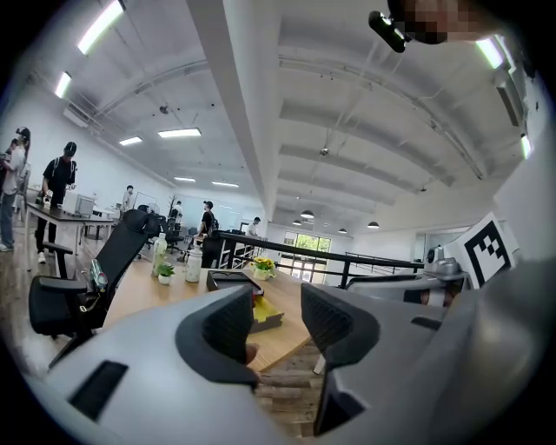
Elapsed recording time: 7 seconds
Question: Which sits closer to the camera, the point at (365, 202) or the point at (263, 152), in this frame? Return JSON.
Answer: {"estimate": "point at (263, 152)"}

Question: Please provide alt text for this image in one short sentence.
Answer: A gripper's dark jaws reach over a wooden table in a bright, white room with people in the background.

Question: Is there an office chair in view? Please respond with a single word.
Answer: Yes

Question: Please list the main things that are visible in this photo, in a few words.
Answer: Gripper jaws, table, tray, bottles, potted plants, office chair, railing, people, ceiling lights

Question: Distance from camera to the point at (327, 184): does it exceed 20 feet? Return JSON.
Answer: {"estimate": false}

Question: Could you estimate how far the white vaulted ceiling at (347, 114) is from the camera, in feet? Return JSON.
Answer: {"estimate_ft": 6.4}

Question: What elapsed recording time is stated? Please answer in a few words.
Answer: 7 seconds

